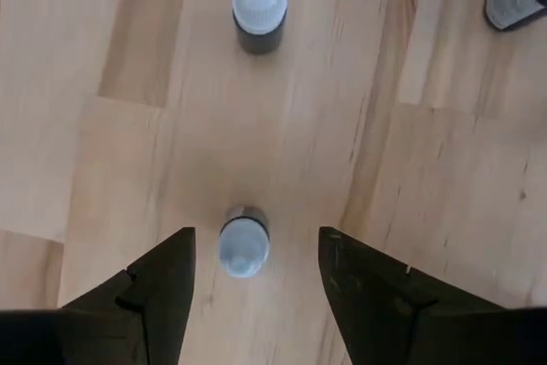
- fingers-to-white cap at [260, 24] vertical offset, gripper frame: up by 7 cm
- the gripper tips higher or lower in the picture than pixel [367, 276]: higher
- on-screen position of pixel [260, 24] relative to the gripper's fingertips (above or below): above
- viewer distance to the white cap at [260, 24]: 11 cm
